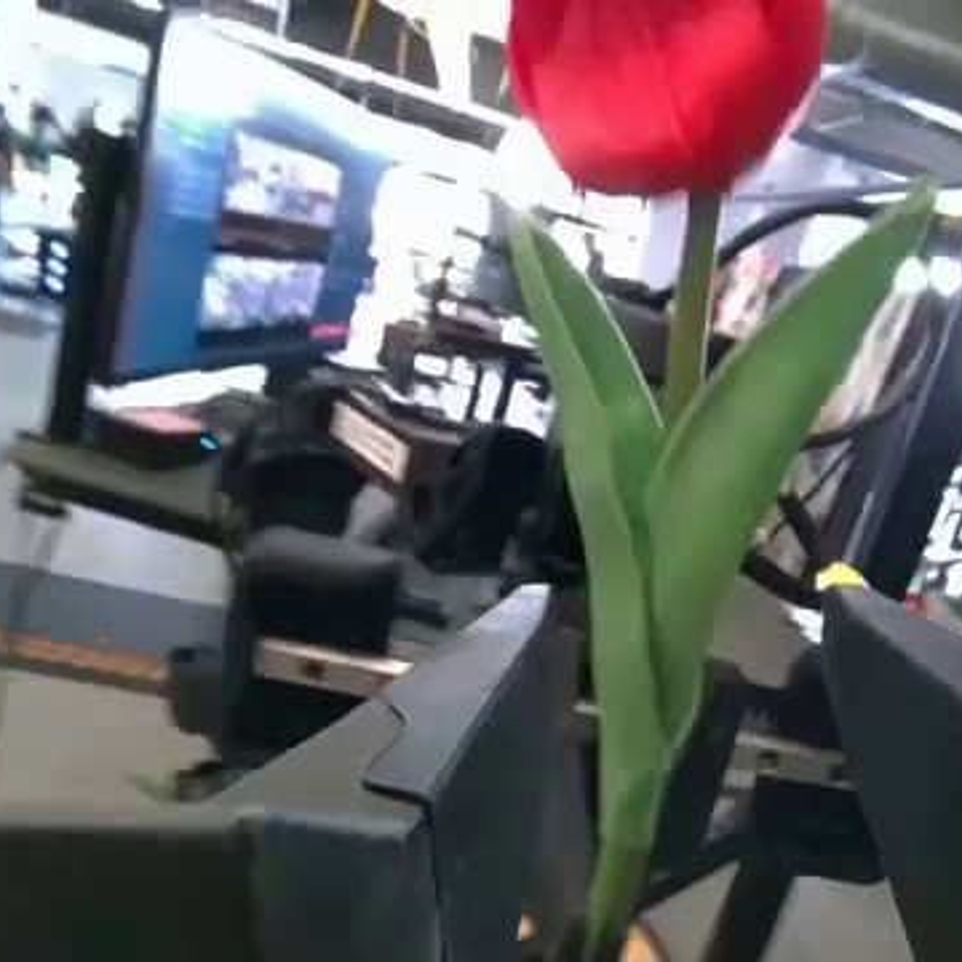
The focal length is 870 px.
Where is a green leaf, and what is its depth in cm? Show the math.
Position in the image: (741, 431)
Edges: (688, 409), (792, 459)
Apparent size = √((792 - 688)² + (459 - 409)²) = 115 px
Real size ≈ 1.4 cm
Depth = focal length · real size / apparent size = 870 · 1.4 / 115 = 10.6 cm
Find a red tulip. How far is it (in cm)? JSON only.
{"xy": [656, 81], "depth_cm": 9.7}
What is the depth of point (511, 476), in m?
0.33
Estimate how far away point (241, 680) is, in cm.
21.8
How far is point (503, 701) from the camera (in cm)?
7.7
